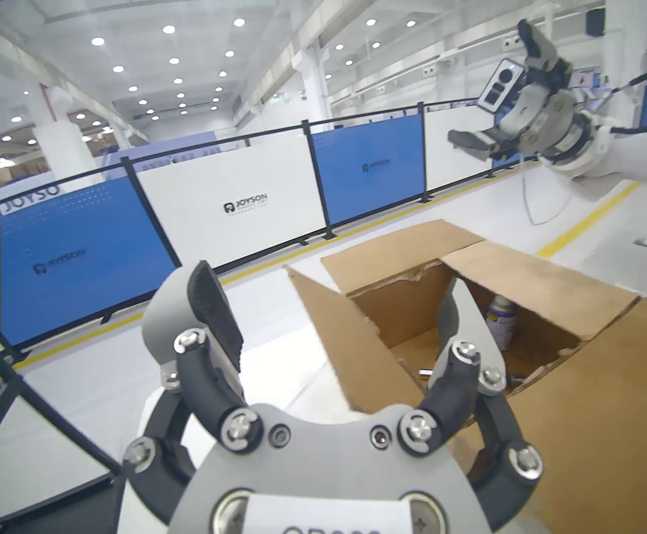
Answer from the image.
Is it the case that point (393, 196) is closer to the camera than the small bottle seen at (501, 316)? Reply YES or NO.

NO

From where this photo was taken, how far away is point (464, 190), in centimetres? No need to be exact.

roughly 308 cm

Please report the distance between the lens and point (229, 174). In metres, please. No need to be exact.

roughly 2.00 m

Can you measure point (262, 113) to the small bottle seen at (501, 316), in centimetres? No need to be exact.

roughly 936 cm

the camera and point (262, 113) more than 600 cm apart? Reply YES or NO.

YES

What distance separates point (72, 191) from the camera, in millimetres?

roughly 1590 mm

